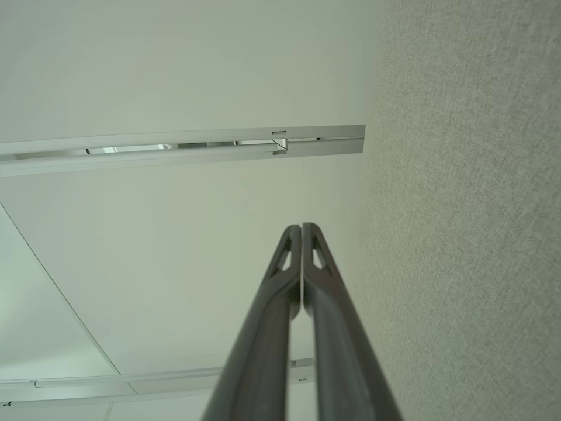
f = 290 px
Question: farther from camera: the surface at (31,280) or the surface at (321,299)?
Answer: The surface at (31,280)

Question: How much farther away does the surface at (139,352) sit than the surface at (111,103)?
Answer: 19.8 inches

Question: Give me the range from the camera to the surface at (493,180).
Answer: 6.3 inches

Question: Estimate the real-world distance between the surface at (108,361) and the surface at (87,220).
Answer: 28.7 inches

